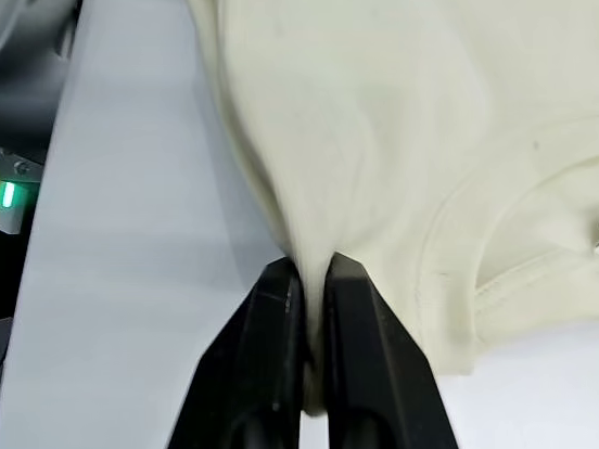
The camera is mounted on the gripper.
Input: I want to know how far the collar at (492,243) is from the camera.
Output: 4.4 in
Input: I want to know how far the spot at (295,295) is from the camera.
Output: 2.8 in
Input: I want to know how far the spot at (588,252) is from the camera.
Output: 4.5 in
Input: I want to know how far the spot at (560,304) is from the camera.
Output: 4.4 in
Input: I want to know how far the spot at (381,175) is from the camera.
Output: 4.3 in
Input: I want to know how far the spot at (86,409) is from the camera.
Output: 4.6 in
